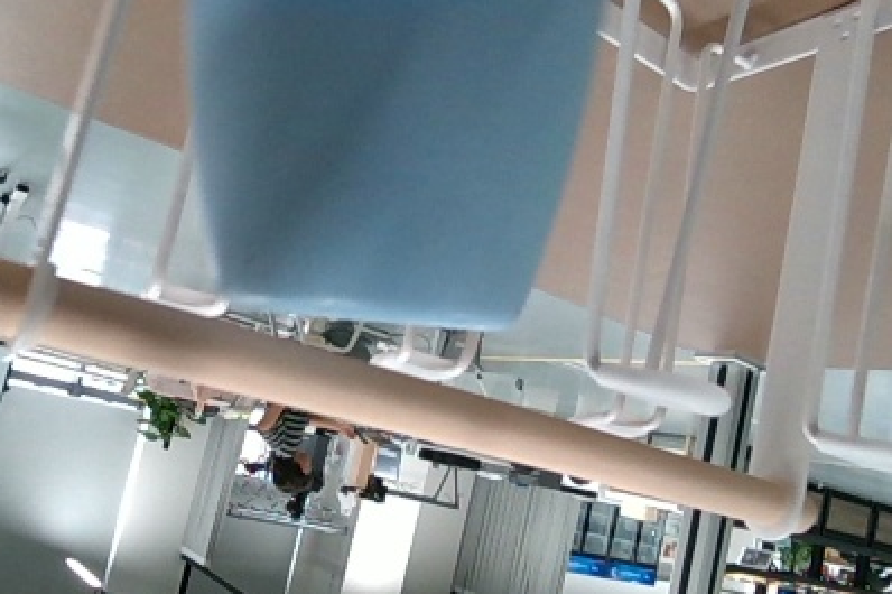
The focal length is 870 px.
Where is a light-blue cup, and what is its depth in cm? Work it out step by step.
Pixel: (393, 50)
Endpoints: (191, 66), (590, 66)
Size in the image = 590 - 191 = 399 px
Physical size: about 7.9 cm
Depth = focal length * physical size / size in the image = 870 * 7.9 / 399 = 17.2 cm
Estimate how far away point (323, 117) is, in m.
0.169
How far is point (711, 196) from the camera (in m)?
0.495
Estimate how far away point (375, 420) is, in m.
0.197
